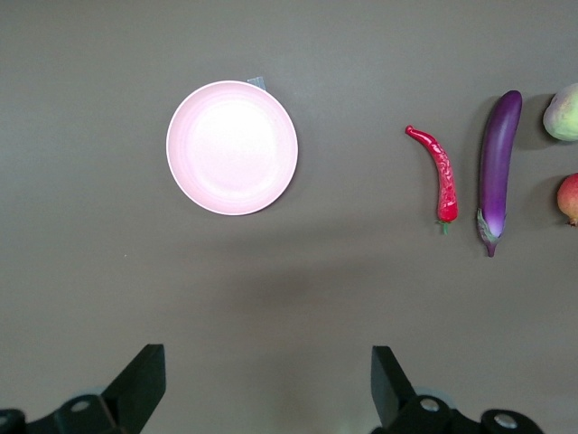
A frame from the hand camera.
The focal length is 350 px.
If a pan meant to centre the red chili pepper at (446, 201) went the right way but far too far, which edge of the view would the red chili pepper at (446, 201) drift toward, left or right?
left
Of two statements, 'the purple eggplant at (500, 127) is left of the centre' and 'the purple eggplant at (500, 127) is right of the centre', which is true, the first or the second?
the second
